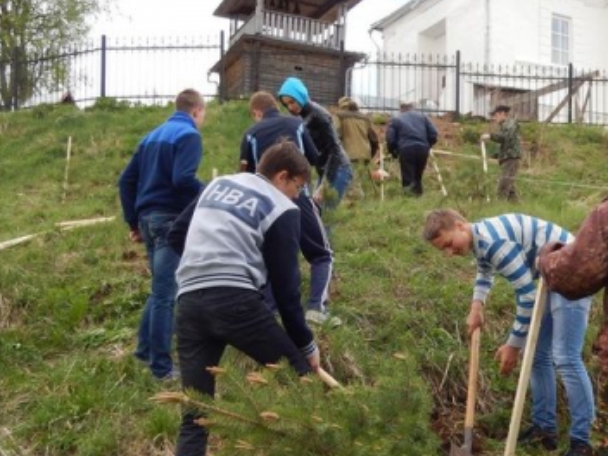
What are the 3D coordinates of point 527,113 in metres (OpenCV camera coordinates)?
(5.58, -2.86, 16.38)

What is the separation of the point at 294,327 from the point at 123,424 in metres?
1.54

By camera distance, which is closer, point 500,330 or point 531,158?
point 500,330

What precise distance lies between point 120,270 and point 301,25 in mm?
10661

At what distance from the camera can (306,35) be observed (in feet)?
51.8

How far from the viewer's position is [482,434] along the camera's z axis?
389 centimetres

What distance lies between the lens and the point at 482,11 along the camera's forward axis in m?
19.3

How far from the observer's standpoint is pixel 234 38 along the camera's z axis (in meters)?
15.8

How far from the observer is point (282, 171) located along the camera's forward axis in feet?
9.83

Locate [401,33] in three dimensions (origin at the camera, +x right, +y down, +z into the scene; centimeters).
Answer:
(350, -688, 2397)

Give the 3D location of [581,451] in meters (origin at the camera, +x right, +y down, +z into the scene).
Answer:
(1.46, 1.18, 3.34)

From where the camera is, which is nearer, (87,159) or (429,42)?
(87,159)

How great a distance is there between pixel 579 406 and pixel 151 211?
289 cm

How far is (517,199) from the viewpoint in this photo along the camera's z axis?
8636 mm

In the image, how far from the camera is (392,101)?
17907 mm

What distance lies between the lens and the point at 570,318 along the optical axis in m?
3.38

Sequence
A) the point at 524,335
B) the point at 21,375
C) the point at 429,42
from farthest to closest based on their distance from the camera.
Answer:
the point at 429,42, the point at 21,375, the point at 524,335

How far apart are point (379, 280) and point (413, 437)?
3.18 m

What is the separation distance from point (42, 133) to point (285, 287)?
12570 millimetres

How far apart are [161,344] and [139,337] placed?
0.37 metres

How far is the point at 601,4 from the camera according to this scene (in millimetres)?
20738

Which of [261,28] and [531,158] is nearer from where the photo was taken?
[531,158]

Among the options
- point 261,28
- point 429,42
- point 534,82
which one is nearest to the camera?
point 261,28
